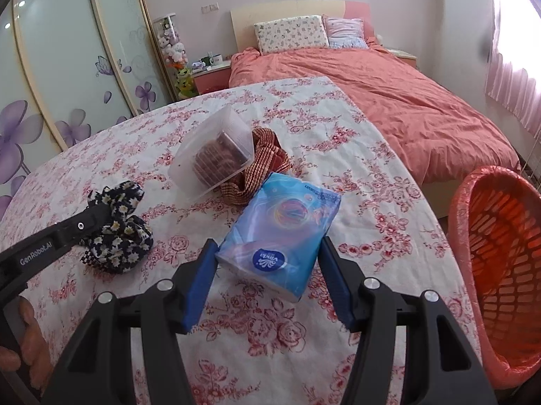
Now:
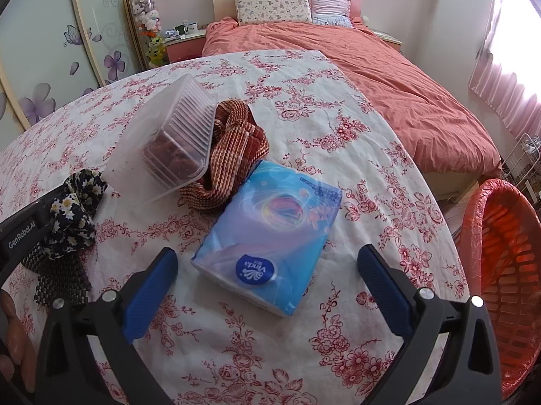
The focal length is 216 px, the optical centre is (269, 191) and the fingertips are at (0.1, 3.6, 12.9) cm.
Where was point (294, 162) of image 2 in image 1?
[297, 161]
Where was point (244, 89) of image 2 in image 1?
[263, 113]
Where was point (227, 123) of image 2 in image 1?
[257, 145]
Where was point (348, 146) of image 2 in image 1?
[340, 147]
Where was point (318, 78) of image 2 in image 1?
[322, 99]
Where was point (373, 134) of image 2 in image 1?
[362, 137]
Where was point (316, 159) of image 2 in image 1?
[313, 157]
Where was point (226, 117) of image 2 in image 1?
[257, 140]
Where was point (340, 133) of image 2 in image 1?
[334, 139]
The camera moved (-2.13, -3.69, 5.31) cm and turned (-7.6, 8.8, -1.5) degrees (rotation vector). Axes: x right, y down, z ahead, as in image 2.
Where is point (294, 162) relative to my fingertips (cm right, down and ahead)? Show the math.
Match in image 1: (297, 161)
Lens distortion: small
Without the rotation = (297, 161) rotated by (7.6, -8.8, 1.5) degrees = (265, 132)
Shift in y = 132 - 162 = -30 px
Pixels from centre = 132 - 191 = -59 px
Depth = (focal length · move down - pixels from centre · move ahead) / shift = (216 · (-3.69) - (-59) · 5.31) / (-30) = (-797.04 - (-313.29)) / (-30) = -483.75 / (-30) = 16.1 cm
Right of the camera = (x - centre x) · depth / focal length = (294 - 269) · 16.1 / 216 = 1.9 cm
Down from the camera = (y - centre y) · depth / focal length = (162 - 191) · 16.1 / 216 = -2.2 cm
From the fingertips = (right, down, depth) - fingertips = (1.9, -2.2, 16.1) - (0.1, 3.6, 12.9) = (1.8, -5.8, 3.2) cm
Between the fingers? no
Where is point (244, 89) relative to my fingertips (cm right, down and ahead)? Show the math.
Match in image 1: (263, 113)
Lens distortion: too large to triangulate
Depth by eye ≈ 21.9 cm
Right of the camera ≈ -2.7 cm
Down from the camera ≈ -11.4 cm
From the fingertips = (right, down, depth) - fingertips = (-2.7, -11.4, 21.9) - (0.1, 3.6, 12.9) = (-2.8, -15.0, 9.0) cm
Between the fingers? no
